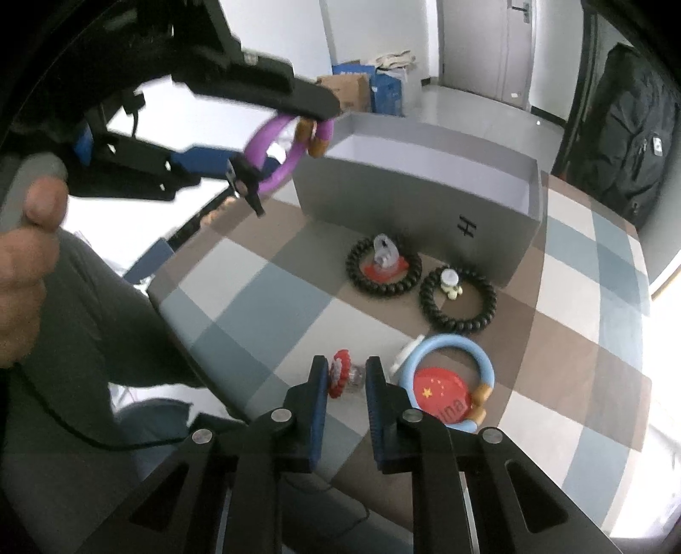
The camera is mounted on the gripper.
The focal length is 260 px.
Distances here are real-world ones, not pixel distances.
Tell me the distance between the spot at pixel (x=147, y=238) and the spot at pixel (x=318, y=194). Roughly 0.909 m.
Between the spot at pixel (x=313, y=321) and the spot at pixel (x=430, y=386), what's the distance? It's about 0.081 m.
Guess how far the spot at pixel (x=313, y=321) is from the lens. Somewhere near 0.164 m.
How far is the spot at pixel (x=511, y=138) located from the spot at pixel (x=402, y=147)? Around 1.499 m, point to point.
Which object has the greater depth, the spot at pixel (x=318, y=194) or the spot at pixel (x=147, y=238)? The spot at pixel (x=147, y=238) is further away.
